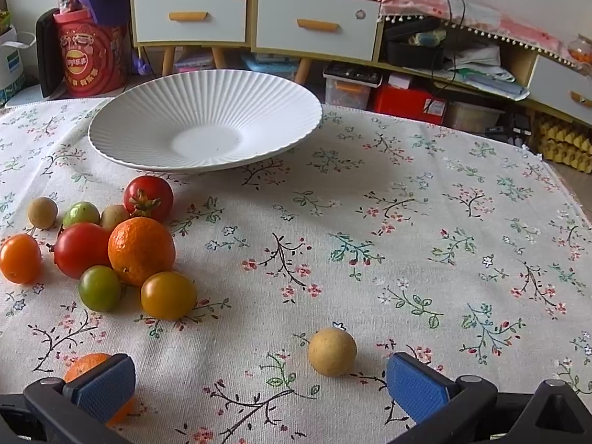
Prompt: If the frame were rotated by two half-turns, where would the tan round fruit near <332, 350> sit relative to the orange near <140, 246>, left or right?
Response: Right.

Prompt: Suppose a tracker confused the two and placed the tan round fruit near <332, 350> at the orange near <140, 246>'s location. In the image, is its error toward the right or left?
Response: Left.

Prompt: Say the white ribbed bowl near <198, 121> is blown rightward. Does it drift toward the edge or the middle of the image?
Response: The middle.

